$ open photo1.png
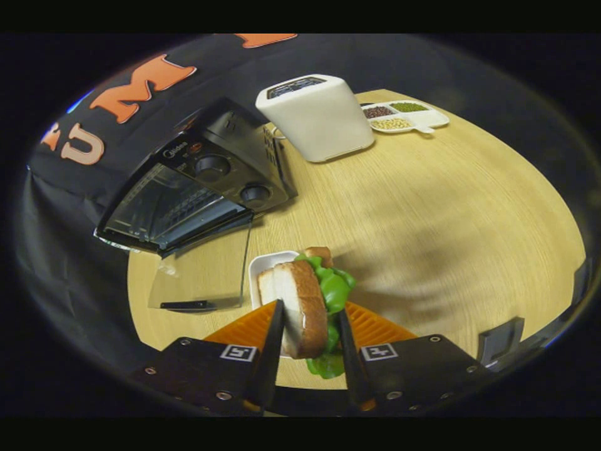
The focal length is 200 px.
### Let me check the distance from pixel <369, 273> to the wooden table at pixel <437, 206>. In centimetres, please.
12.1 centimetres

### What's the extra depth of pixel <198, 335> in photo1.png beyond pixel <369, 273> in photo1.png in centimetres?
8.3 centimetres

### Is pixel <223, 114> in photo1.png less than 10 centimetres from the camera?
no

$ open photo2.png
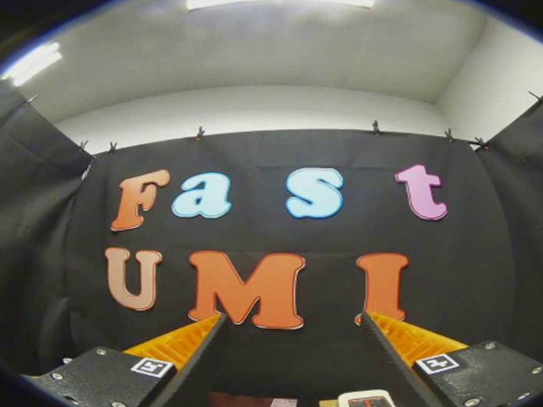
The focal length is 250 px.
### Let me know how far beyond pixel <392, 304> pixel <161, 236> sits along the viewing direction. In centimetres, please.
19.2 centimetres

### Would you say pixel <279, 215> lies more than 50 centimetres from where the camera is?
yes

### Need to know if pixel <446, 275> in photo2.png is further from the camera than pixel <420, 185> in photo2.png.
no

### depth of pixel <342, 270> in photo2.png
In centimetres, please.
68.1 centimetres

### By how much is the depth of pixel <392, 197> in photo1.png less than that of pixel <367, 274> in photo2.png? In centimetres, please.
43.3 centimetres

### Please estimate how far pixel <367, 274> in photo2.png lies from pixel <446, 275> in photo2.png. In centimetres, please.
27.6 centimetres

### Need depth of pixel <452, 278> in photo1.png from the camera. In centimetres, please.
16.0 centimetres

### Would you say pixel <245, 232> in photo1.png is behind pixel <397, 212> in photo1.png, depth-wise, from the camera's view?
yes

